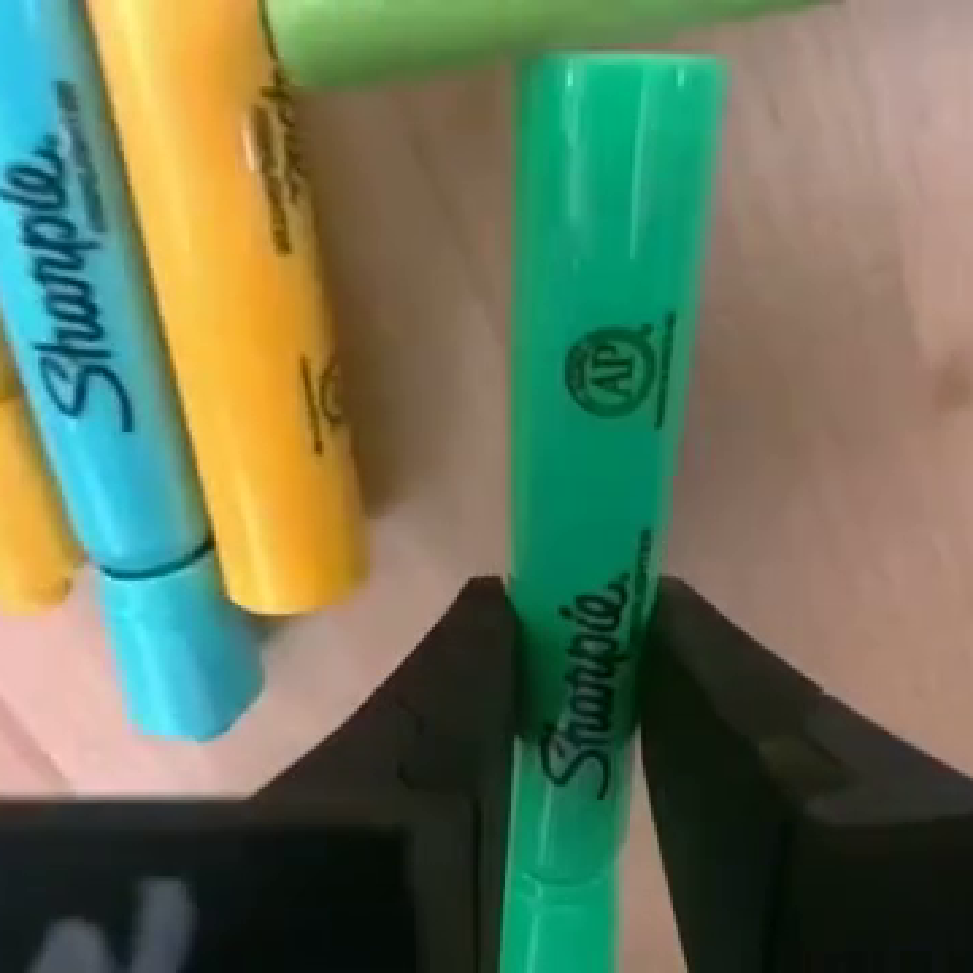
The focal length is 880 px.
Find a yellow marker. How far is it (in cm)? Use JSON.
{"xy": [190, 71], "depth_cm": 8.0}
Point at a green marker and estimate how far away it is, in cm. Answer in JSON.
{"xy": [617, 109], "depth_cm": 6.9}
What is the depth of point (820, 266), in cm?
10.1
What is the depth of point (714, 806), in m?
0.076
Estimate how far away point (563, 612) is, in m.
0.089
